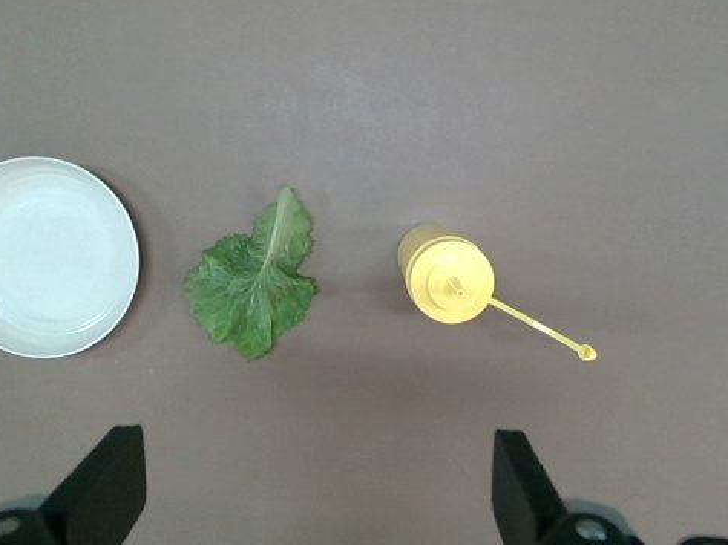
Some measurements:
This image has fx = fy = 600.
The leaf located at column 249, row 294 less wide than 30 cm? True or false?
True
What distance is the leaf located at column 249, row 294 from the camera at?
Around 58.2 cm
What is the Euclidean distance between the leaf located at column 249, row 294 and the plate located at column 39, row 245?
Around 22.0 cm
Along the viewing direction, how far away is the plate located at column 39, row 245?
Around 59.3 cm
